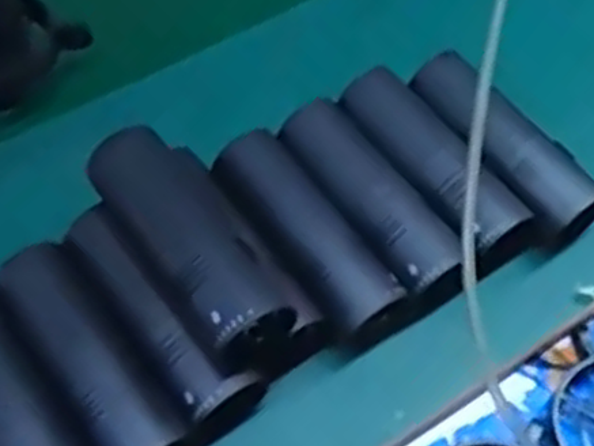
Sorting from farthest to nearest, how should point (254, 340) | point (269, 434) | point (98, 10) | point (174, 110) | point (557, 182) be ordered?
1. point (98, 10)
2. point (174, 110)
3. point (557, 182)
4. point (269, 434)
5. point (254, 340)

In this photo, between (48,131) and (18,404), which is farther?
(48,131)

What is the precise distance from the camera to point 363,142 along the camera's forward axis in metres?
0.67

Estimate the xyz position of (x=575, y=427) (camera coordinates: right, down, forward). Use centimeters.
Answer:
(18.6, 13.7, 62.7)

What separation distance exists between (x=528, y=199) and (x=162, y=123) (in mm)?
296

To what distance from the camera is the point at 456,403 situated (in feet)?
2.04

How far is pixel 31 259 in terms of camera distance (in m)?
0.60

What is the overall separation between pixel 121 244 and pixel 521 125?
295 mm

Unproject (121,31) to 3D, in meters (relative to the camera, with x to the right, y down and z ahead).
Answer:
(-0.173, -0.188, 0.924)

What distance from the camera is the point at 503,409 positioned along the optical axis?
63.6 centimetres

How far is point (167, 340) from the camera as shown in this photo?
1.847 feet

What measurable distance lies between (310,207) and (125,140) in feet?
0.44

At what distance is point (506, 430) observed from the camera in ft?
2.07

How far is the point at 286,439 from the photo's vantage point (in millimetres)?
593

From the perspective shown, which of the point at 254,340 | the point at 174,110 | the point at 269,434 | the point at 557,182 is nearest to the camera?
the point at 254,340

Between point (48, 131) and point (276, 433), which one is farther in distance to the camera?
point (48, 131)

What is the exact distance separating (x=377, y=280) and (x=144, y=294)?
0.15 m

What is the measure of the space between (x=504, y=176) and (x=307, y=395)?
0.20 m

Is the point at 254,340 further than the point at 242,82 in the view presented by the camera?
No

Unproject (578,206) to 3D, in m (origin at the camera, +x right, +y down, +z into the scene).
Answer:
(0.192, -0.011, 0.646)

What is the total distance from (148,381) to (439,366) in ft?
0.64

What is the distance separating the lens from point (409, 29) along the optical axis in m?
0.84

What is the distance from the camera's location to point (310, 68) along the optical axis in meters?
0.81
